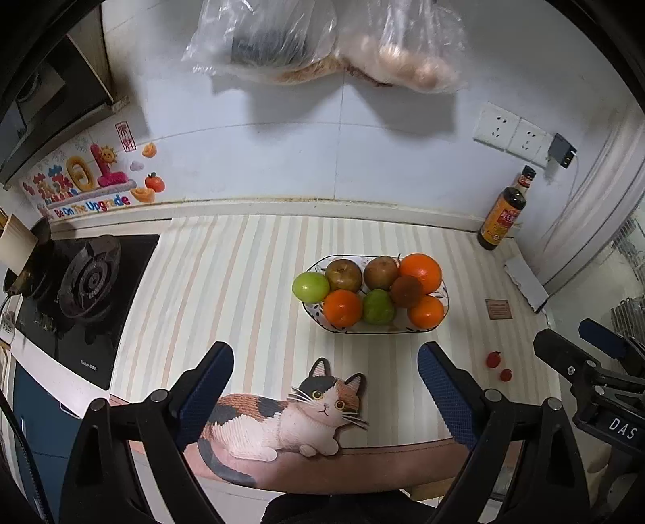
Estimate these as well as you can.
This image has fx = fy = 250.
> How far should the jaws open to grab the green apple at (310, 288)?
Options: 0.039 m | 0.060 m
0.060 m
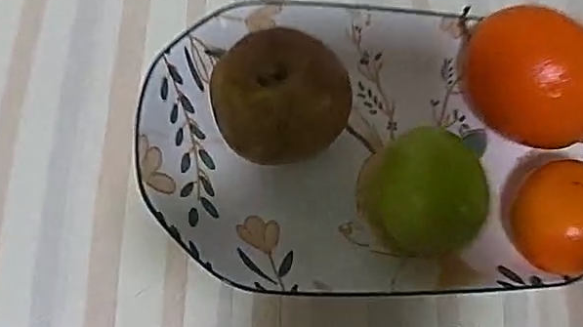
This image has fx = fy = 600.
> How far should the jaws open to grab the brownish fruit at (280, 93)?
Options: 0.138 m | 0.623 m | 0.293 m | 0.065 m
0.065 m
